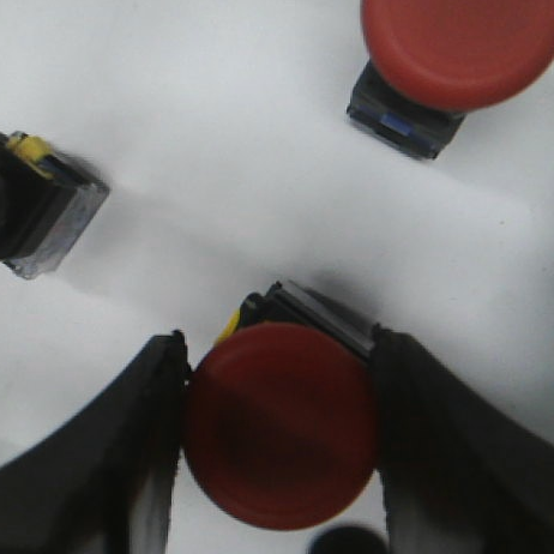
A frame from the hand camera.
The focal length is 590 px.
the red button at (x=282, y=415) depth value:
0.114m.
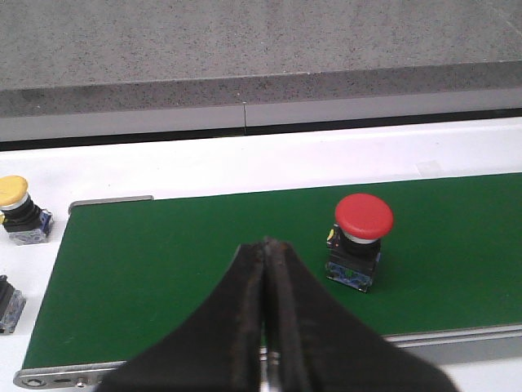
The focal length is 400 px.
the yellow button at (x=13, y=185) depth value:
0.392m.
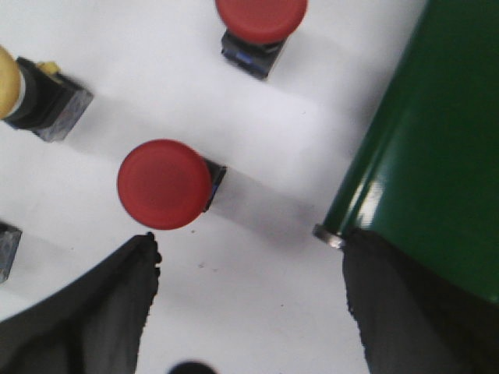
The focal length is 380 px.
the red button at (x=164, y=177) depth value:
0.156m.
